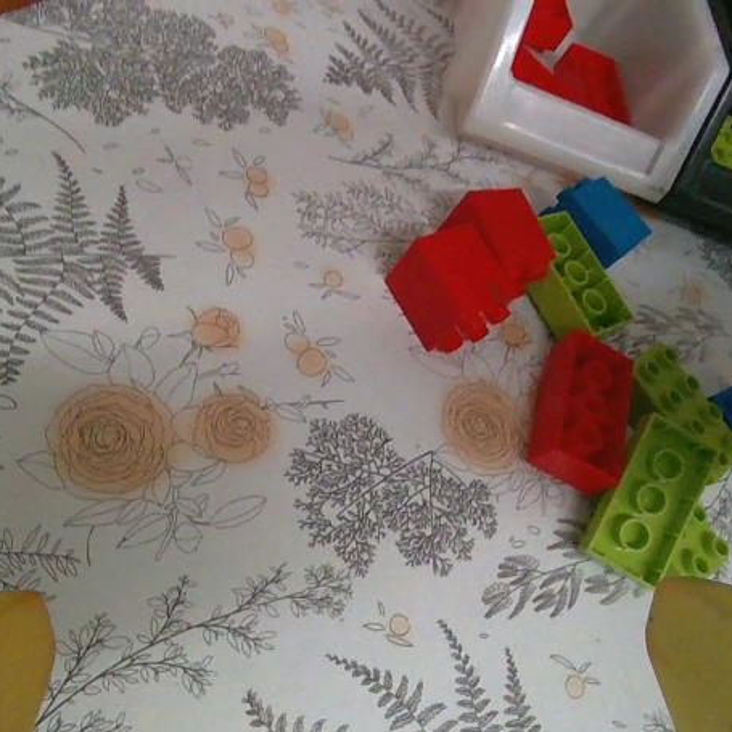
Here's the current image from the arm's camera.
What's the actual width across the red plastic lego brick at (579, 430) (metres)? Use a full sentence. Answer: The physical width of the red plastic lego brick at (579, 430) comes out to 0.038 metres.
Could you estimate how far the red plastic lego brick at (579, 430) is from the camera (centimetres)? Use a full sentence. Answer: The red plastic lego brick at (579, 430) sits 25.3 centimetres from the camera.
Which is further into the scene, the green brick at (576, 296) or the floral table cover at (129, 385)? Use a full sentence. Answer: Of the green brick at (576, 296) and the floral table cover at (129, 385), the camera is farther from the green brick.
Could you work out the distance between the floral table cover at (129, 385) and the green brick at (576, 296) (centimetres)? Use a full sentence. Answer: The floral table cover at (129, 385) and the green brick at (576, 296) are 20.5 centimetres apart.
